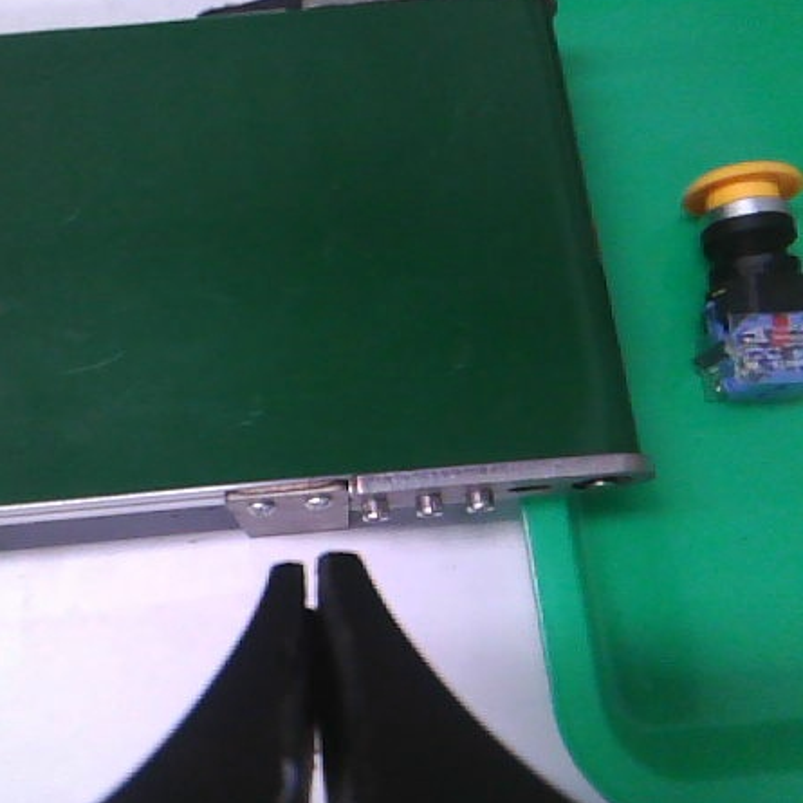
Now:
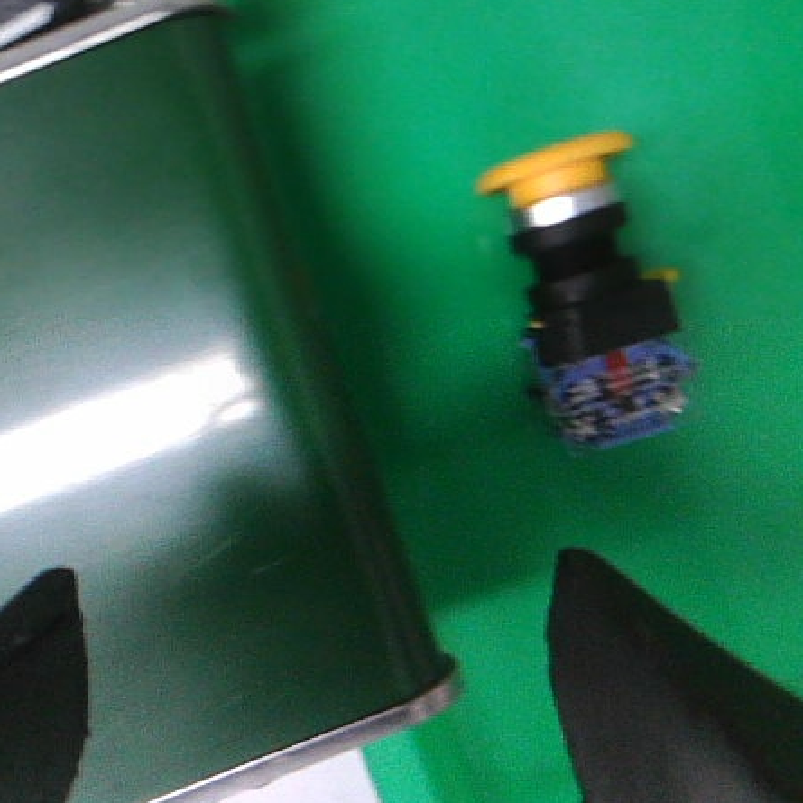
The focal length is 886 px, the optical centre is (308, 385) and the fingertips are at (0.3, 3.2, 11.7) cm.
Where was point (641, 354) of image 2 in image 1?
[801, 321]
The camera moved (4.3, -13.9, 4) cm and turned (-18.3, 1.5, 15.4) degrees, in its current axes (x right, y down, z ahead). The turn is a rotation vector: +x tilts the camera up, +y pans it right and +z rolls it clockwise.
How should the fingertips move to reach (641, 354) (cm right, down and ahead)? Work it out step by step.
In image 1: (801, 321)
Lens distortion: small
With the camera's turn undone = (801, 321) rotated by (18.3, -1.5, -15.4) degrees = (743, -117)
Shift in y = -117 - 354 = -471 px
Pixels from centre = -117 - 385 = -502 px
Depth = (focal length · move down - pixels from centre · move ahead) / shift = (886 · (-13.9) - (-502) · 4) / (-471) = (-12315.4 - (-2008)) / (-471) = -10307.4 / (-471) = 21.9 cm
Right of the camera = (x - centre x) · depth / focal length = (641 - 308) · 21.9 / 886 = 8.2 cm
Down from the camera = (y - centre y) · depth / focal length = (354 - 385) · 21.9 / 886 = -0.8 cm
Offset = (right, down, depth) - fingertips = (8.2, -0.8, 21.9) - (0.3, 3.2, 11.7) = (7.9, -4.0, 10.2) cm
Between the fingers? no
